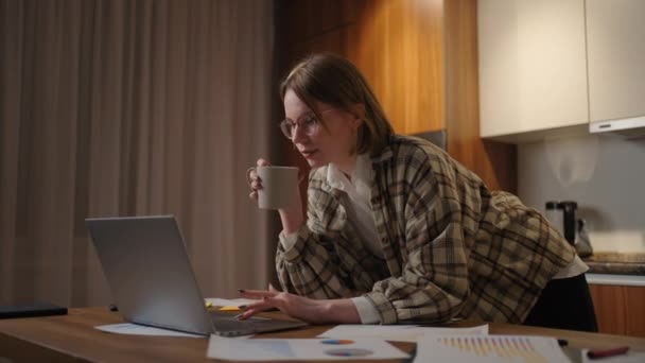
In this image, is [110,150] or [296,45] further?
[296,45]

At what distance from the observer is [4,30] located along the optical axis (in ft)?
8.67

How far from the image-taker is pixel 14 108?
2627 mm

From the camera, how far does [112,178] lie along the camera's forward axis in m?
2.88

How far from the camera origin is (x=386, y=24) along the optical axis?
119 inches

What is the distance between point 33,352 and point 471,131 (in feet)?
7.49

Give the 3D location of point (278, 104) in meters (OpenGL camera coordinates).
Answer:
(-0.26, 0.45, -3.64)

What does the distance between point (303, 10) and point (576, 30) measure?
1.57 m

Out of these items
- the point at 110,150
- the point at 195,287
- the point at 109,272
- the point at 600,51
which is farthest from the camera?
the point at 110,150

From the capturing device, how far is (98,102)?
9.48ft

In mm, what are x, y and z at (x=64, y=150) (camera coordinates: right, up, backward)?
(-1162, 141, -2771)

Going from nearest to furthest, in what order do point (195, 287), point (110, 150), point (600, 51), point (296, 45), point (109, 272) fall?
point (195, 287), point (109, 272), point (600, 51), point (110, 150), point (296, 45)

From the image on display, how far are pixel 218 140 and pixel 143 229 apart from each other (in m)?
2.40

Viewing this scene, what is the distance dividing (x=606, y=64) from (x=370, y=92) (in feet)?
5.04

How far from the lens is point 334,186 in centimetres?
133

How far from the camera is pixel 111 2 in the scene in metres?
2.97

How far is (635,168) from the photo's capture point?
258 centimetres

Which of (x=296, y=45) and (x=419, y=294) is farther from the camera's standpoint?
(x=296, y=45)

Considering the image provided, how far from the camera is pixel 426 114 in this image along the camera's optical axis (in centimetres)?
277

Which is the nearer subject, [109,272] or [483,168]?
[109,272]

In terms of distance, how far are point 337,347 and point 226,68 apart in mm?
2798

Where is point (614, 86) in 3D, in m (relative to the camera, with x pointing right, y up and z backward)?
(1.13, 0.37, -2.39)

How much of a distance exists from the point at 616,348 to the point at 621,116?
6.19ft
